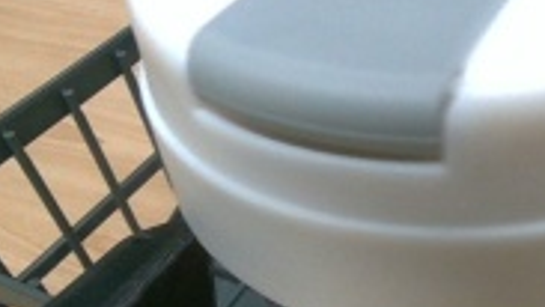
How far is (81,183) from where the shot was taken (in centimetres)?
31.9

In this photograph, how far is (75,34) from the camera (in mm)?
434

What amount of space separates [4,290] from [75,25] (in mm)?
352

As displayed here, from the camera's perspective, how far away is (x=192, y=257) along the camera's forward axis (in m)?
0.087

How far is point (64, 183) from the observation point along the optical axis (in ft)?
1.053

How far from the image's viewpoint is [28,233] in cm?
29.8

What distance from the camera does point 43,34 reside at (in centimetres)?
44.3

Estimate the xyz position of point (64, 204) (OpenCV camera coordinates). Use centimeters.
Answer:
(-9.0, 2.4, 31.0)

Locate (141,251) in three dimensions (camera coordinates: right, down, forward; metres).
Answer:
(-0.016, 0.012, 0.085)

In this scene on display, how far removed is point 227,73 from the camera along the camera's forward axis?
6.3 centimetres

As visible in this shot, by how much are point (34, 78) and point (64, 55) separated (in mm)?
25

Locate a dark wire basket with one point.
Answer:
[13,186]

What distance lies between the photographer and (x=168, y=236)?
0.089 m
